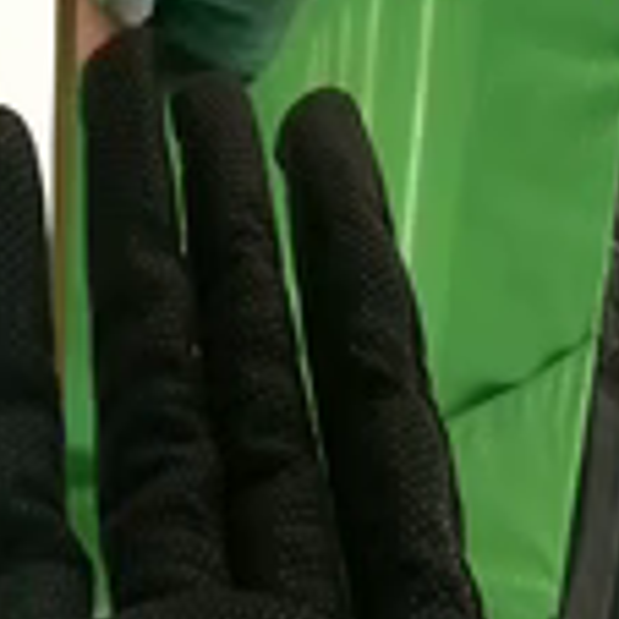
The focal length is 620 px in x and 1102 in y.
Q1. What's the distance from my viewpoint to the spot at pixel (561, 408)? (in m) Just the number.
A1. 1.39

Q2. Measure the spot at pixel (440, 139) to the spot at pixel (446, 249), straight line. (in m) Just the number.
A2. 0.14

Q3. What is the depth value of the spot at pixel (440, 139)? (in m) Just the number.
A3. 1.42

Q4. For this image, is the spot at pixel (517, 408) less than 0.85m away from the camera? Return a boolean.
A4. False

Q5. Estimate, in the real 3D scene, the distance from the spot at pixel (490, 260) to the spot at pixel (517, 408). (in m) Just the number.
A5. 0.20

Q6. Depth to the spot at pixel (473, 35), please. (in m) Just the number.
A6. 1.41

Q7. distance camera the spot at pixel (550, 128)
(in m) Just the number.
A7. 1.44

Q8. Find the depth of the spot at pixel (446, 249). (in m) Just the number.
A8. 1.43

